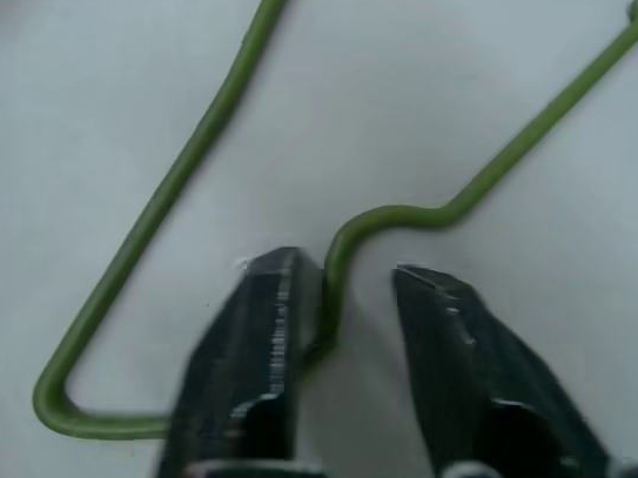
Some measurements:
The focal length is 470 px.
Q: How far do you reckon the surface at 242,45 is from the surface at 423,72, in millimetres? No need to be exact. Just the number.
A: 47
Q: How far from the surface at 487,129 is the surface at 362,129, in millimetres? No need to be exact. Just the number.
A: 33
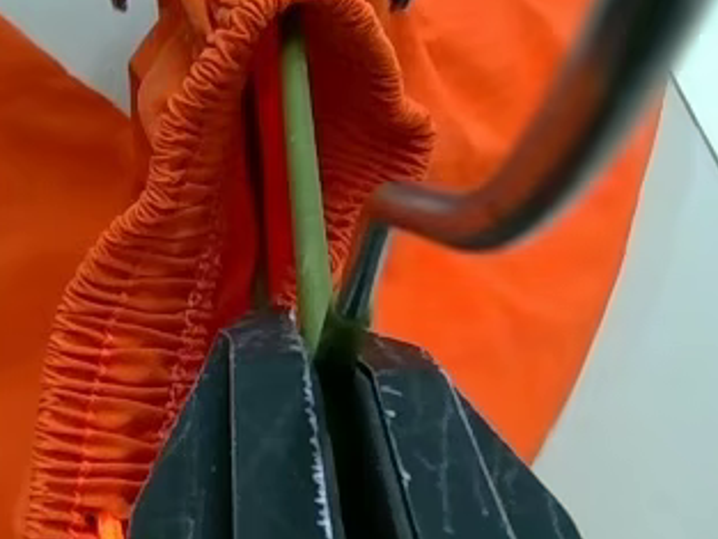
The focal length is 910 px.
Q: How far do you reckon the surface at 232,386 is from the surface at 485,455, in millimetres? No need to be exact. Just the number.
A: 20
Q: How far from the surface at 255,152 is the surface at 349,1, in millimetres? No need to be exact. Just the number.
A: 25
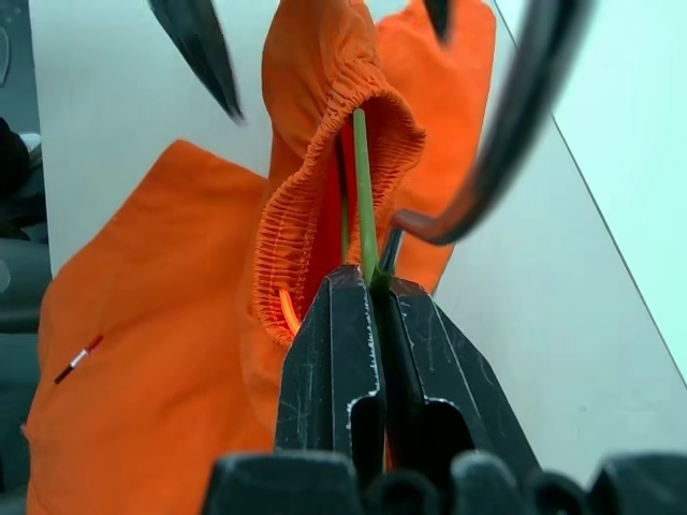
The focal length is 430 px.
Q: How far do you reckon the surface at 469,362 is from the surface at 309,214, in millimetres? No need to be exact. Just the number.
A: 78
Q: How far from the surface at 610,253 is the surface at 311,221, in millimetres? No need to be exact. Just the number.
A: 300
